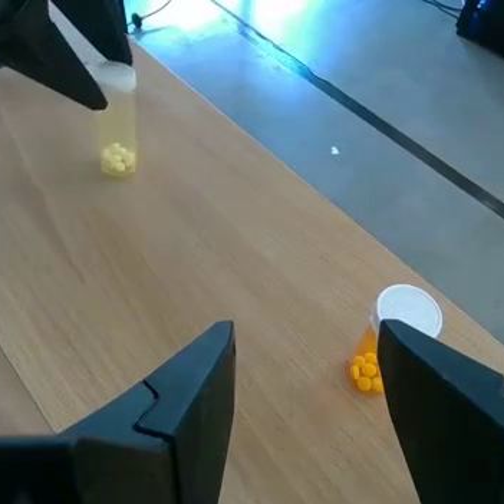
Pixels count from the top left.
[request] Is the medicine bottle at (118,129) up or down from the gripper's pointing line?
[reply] The gripper should go up.
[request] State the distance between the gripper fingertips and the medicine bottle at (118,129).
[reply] It measures 20.6 cm.
